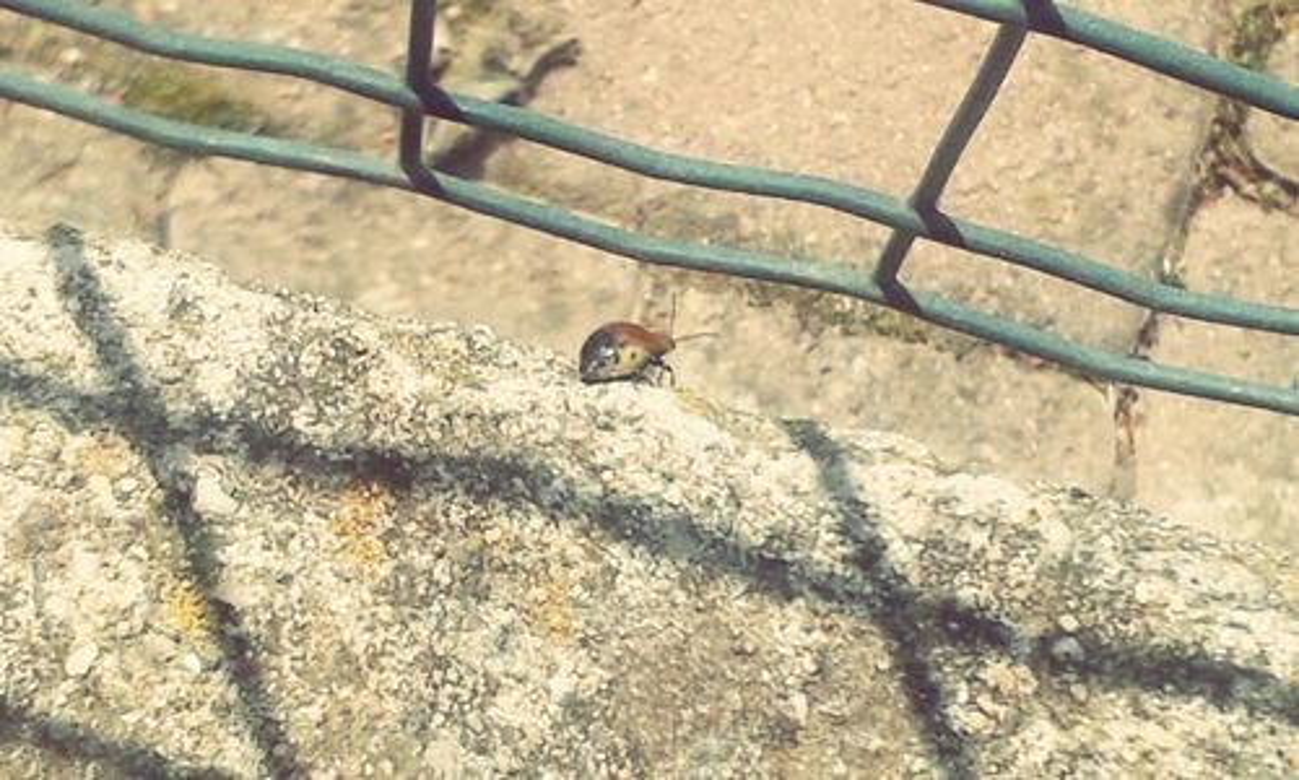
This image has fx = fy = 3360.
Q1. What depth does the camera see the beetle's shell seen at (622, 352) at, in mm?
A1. It's about 376 mm away.

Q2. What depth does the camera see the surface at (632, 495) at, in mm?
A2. It's about 357 mm away.

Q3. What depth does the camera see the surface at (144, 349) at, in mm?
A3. It's about 362 mm away.

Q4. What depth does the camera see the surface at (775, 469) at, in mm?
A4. It's about 361 mm away.

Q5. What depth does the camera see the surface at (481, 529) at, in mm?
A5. It's about 354 mm away.

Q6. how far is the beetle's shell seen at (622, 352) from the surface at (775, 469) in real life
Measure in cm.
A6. Somewhere around 2.6 cm.

